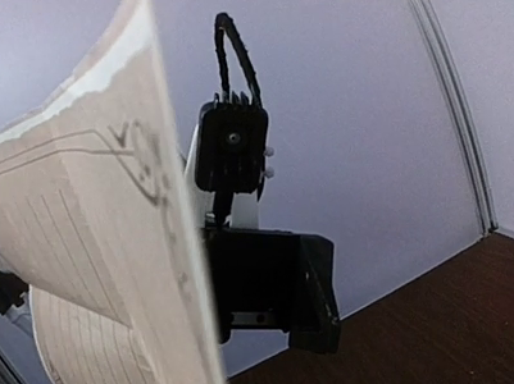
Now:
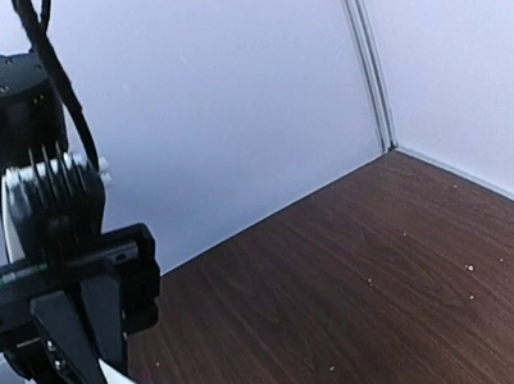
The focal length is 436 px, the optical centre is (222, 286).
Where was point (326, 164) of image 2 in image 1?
[428, 248]
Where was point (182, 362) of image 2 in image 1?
out of view
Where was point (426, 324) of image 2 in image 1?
out of view
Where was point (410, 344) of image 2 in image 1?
out of view
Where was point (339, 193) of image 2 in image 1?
[441, 279]
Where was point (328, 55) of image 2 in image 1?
[428, 137]
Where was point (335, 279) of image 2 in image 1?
[437, 371]
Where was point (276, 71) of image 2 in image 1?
[378, 155]
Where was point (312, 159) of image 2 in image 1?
[414, 243]
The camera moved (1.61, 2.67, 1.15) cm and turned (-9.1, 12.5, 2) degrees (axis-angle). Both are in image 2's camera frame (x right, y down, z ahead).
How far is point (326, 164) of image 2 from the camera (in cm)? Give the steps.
Same point in image 1: (428, 248)
Lens distortion: too large to triangulate
Depth by eye ~ 85.0 cm
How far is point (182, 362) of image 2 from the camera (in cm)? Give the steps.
Same point in image 1: out of view, so can't triangulate
Depth by eye ~ 58.7 cm
